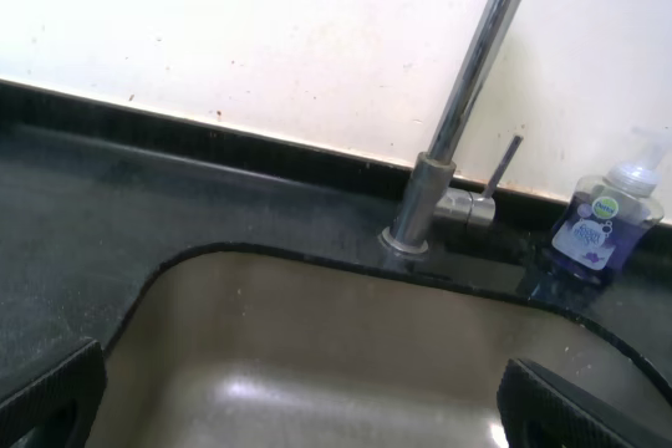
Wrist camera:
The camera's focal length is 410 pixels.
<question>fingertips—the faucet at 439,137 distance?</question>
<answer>30.8 centimeters.</answer>
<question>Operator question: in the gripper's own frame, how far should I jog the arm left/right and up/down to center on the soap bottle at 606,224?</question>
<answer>30.1 centimeters right, 11.4 centimeters down.</answer>
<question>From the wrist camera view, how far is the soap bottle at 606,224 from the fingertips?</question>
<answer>43.8 centimeters.</answer>
